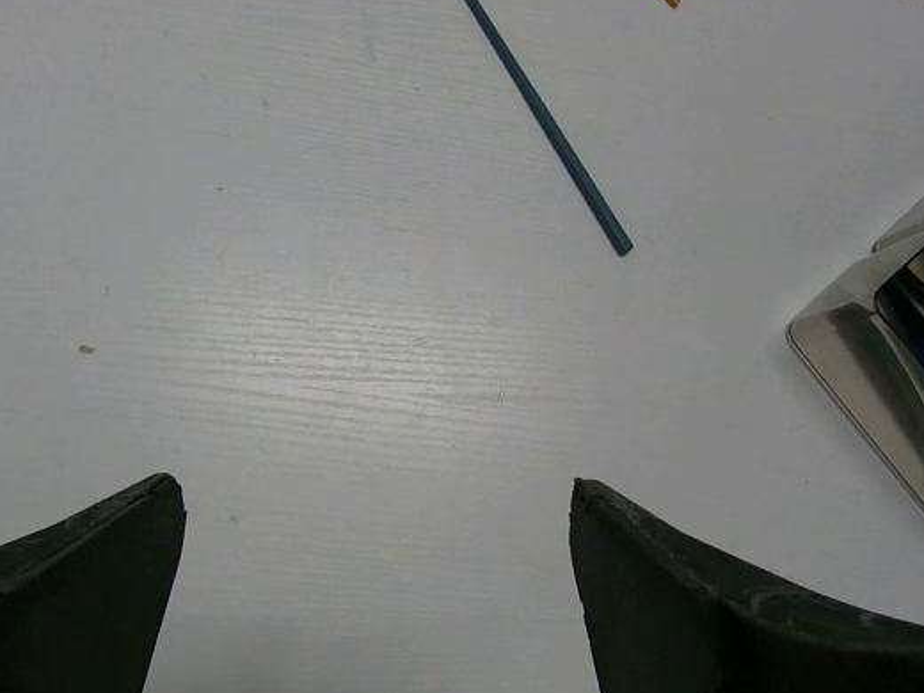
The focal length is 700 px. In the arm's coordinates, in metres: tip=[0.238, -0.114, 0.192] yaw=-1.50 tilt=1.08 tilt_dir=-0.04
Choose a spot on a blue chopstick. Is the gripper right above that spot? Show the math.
Blue chopstick: at (546, 125)
Where the gripper would land: (315, 519)
Error right in the image ≈ 0.118 m
Error up in the image ≈ 0.210 m
Image right, in the arm's axes = (cos(yaw), sin(yaw)) = (cos(-1.50), sin(-1.50)) = (0.071, -0.997)
Image up, in the arm's axes = (-sin(yaw), cos(yaw)) = (0.997, 0.071)
Move = error right × image right + error up × image up = 0.118 × (0.071, -0.997) + 0.210 × (0.997, 0.071) = (0.218, -0.103) m
Target = tip + move = (0.238, -0.114) + (0.218, -0.103) = (0.456, -0.217) m
Length of the move = √(0.218² + (-0.103)²) = 0.241 m
Lined up (within 0.02 m)? 0.241 ≥ 0.02, so no
